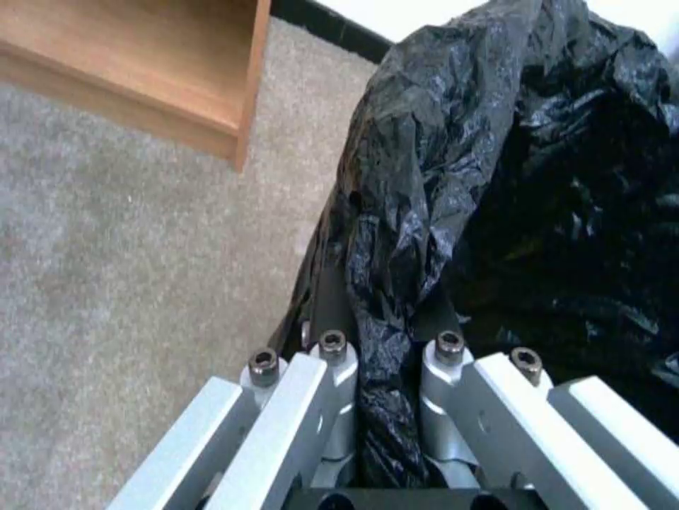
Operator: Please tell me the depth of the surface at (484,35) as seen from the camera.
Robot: The estimated depth of the surface at (484,35) from the camera is 13.5 cm.
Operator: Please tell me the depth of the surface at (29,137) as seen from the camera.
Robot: The estimated depth of the surface at (29,137) from the camera is 42.5 cm.
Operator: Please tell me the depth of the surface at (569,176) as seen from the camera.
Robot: The estimated depth of the surface at (569,176) from the camera is 17.8 cm.
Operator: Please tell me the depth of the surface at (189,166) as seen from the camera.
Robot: The estimated depth of the surface at (189,166) from the camera is 49.5 cm.
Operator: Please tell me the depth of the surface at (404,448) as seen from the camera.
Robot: The estimated depth of the surface at (404,448) from the camera is 9.2 cm.
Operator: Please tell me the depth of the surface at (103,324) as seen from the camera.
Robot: The estimated depth of the surface at (103,324) from the camera is 38.3 cm.
